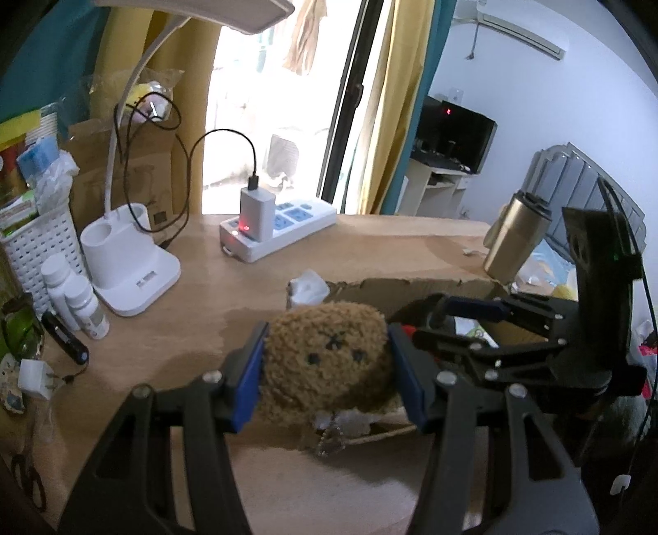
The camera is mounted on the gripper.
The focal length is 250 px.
<question>Where along the depth axis is pixel (x=344, y=409), counting from the camera?</question>
<answer>The camera is 3.7 inches from pixel (x=344, y=409).</answer>
<question>I need to know: is pixel (x=429, y=331) nearer the camera than pixel (x=408, y=195) is? Answer yes or no.</question>
<answer>Yes.</answer>
<question>Can you tell me whether pixel (x=270, y=354) or pixel (x=515, y=174) is closer to the camera?</question>
<answer>Looks like pixel (x=270, y=354).</answer>
